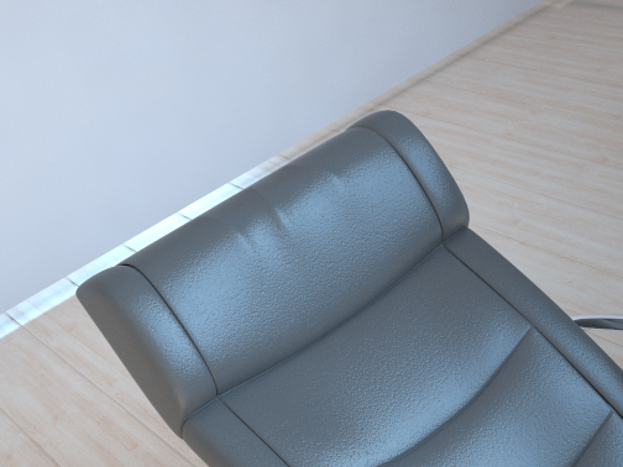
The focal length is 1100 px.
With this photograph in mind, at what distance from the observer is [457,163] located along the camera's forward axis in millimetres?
3966

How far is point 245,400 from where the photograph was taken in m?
1.92

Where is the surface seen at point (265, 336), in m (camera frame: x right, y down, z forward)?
(-0.08, 0.18, 1.96)

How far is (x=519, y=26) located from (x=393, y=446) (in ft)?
11.0

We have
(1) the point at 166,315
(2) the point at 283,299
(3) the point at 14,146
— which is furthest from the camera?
(3) the point at 14,146

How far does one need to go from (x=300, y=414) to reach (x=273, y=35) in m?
2.43

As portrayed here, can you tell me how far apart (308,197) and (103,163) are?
1879 mm

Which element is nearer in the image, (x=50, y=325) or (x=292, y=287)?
(x=292, y=287)

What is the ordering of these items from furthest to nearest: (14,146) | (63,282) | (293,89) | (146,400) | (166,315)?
(293,89) > (63,282) > (14,146) > (146,400) > (166,315)

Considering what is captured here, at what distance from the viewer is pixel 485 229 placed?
356cm

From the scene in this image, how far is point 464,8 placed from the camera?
15.4 ft

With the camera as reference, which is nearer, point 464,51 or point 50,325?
point 50,325

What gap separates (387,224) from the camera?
2104mm

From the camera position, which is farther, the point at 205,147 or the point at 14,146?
the point at 205,147

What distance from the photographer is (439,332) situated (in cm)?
206

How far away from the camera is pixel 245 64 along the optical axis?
405cm

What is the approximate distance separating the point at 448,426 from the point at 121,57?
2172mm

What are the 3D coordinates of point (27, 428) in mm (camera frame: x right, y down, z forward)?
(-828, 568, 3181)

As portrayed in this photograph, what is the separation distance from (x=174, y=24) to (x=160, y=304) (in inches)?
83.9

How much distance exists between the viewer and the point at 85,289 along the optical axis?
192cm

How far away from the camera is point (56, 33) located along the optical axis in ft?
11.6

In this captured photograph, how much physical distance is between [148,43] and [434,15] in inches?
54.7

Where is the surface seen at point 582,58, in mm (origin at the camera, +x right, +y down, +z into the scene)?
(1088, -707, 4480)
